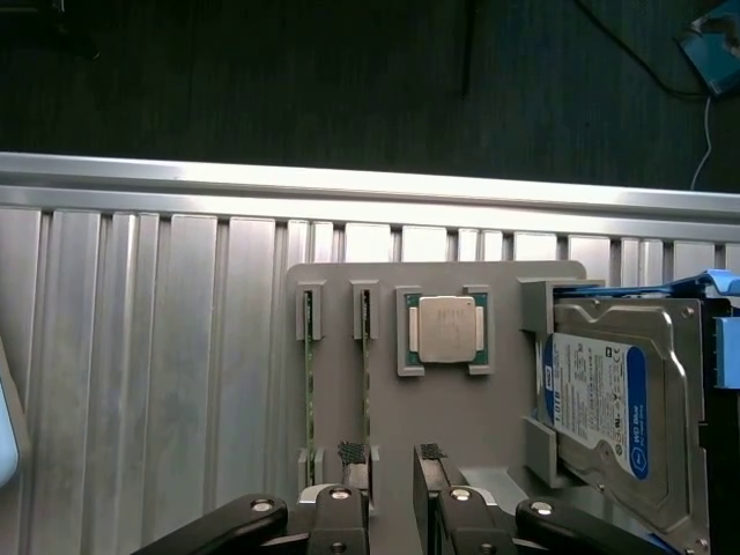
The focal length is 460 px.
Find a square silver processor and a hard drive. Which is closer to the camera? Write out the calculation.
Square silver processor: pixel (448, 341), depth: about 29.7 cm
Hard drive: pixel (620, 392), depth: about 21.3 cm
Depths: 21.3 < 29.7
Answer: hard drive
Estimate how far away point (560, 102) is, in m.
1.239
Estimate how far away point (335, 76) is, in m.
1.193
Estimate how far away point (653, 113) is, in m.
1.262
